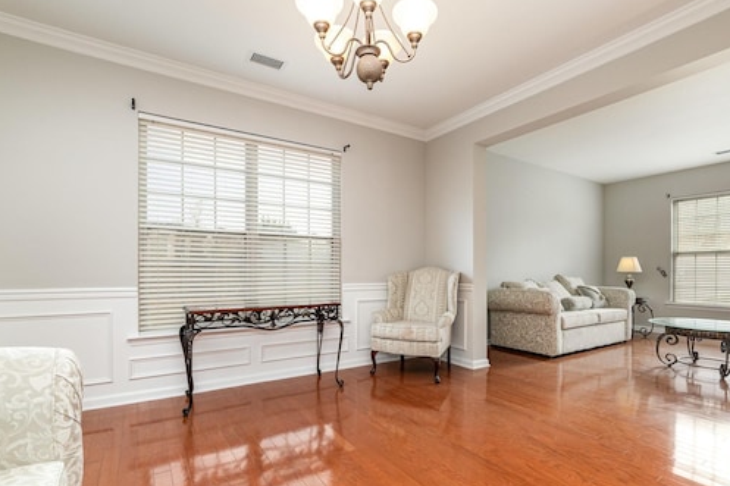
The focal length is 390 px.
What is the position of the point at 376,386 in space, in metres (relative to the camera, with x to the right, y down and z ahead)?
(0.12, 1.33, 3.49)

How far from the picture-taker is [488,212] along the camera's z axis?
571cm

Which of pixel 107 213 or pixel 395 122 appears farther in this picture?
pixel 395 122

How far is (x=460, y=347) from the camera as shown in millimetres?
4242

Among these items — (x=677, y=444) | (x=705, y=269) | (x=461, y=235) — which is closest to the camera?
(x=677, y=444)

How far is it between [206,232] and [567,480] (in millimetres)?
3224

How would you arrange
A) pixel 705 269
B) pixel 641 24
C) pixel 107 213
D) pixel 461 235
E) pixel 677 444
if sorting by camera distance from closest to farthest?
pixel 677 444, pixel 641 24, pixel 107 213, pixel 461 235, pixel 705 269

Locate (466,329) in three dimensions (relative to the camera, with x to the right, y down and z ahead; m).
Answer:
(1.14, 0.97, 4.18)

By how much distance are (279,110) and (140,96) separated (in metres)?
1.16

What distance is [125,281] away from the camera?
3.22m

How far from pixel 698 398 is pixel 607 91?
8.59ft

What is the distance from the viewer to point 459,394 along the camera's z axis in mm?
3239

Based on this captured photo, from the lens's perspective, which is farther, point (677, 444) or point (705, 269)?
point (705, 269)

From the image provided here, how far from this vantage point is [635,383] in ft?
11.2

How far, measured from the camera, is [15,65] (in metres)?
3.01

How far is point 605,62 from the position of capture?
2.96 metres

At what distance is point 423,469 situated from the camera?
2017mm

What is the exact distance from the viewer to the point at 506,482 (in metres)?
1.86

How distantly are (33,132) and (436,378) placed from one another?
3.72 m

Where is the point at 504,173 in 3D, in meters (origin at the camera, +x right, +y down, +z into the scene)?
(2.17, -1.05, 5.90)

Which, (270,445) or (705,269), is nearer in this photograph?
(270,445)

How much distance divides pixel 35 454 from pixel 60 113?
8.96ft

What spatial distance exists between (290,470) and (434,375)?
82.3 inches
